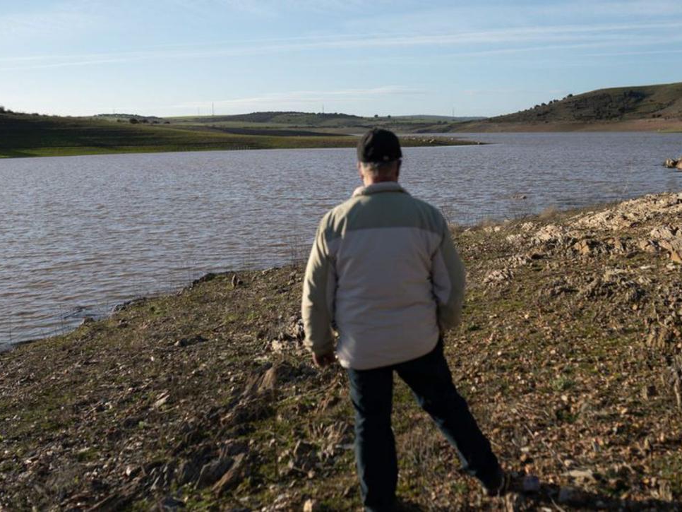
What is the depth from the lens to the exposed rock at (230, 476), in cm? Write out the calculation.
Edges: (247, 454), (216, 494)
Real size parallel to the image plane ≈ 39.8 cm
Apparent size = √((247 − 216)² + (494 − 454)²) = 51 px
Focal length ≈ 640 px
Distance from the camera = focal length × real size ÷ apparent size = 640 × 39.8 ÷ 51 = 499.5 cm
